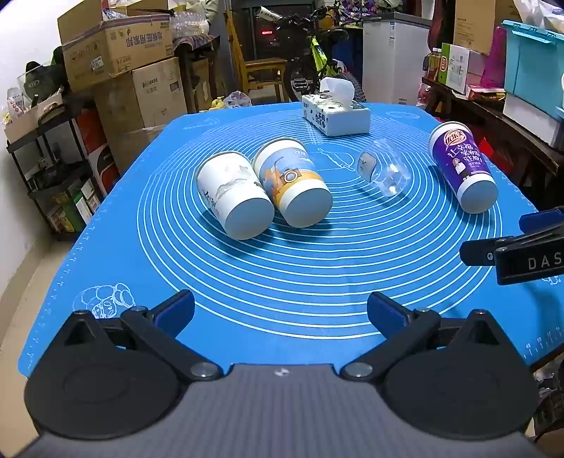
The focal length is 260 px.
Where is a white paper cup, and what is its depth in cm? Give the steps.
Location: (230, 188)
Edge pixels: (209, 209), (259, 182)
Apparent size = sqrt((259 - 209)**2 + (209 - 182)**2) = 57 px
Real size ~ 5.3 cm
Depth = focal length * real size / apparent size = 260 * 5.3 / 57 = 24.2 cm
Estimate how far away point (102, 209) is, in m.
0.320
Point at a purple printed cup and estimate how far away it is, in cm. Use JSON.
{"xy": [453, 150], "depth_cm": 27.1}
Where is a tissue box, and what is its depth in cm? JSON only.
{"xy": [335, 119], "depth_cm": 41.1}
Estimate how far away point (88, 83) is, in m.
0.645
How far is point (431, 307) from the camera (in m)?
0.181
